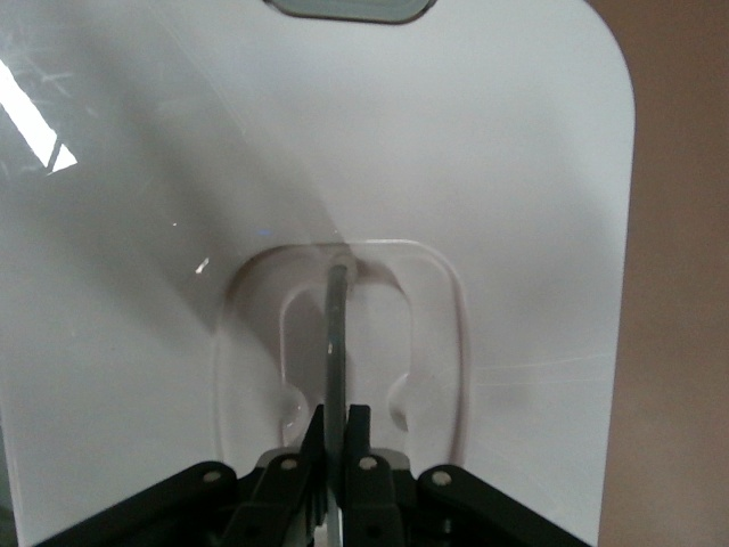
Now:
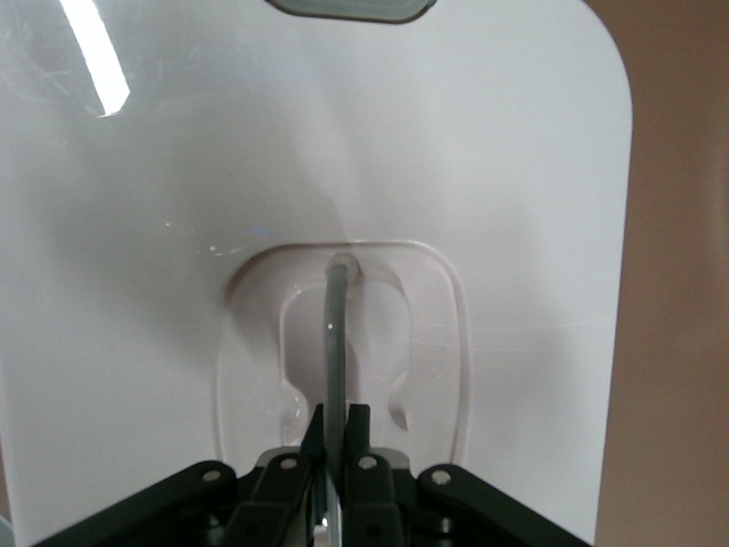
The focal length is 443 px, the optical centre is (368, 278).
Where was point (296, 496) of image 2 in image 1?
on the gripper
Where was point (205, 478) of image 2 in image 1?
on the gripper
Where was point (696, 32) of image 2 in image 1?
[705, 0]
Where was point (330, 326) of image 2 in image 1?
moved
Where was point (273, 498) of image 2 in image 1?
on the gripper
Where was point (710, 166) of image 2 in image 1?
out of view
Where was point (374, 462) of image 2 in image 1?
on the gripper
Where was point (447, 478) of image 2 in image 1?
on the gripper
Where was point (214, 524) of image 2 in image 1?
on the gripper
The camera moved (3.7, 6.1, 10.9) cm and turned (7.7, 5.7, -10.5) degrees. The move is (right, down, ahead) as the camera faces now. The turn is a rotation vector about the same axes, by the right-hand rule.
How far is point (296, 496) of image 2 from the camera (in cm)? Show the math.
Same point in image 1: it moves with the camera, so can't triangulate
Depth ≈ 10.1 cm
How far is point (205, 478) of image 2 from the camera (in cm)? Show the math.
Same point in image 1: it moves with the camera, so can't triangulate
Depth ≈ 10.9 cm
